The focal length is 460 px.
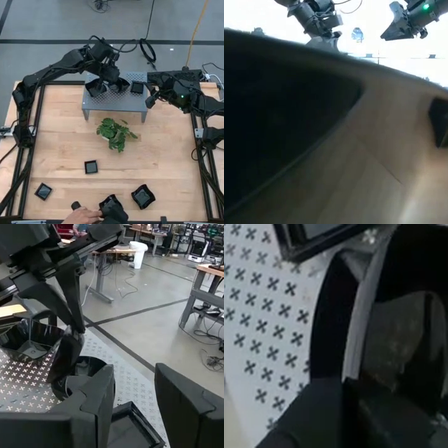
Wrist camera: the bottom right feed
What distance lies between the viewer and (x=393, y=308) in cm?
12.0

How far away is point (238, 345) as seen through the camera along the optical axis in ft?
0.792

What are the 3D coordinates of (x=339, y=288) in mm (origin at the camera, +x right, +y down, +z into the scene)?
(1, -18, 177)

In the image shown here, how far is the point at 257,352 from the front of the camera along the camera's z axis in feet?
0.774

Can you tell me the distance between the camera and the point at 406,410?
0.275 feet

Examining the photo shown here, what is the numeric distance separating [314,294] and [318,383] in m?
0.128

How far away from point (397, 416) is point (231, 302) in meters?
0.180

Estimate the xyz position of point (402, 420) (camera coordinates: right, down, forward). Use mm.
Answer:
(11, 14, 79)

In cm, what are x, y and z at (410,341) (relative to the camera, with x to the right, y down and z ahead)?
(2.0, 0.1, 12.8)

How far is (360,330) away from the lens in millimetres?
106

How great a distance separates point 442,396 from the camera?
14.5cm

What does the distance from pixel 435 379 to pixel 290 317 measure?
104 mm

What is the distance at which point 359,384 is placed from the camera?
0.314 ft

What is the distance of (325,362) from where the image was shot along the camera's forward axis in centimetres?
18.1

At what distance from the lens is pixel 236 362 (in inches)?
9.52
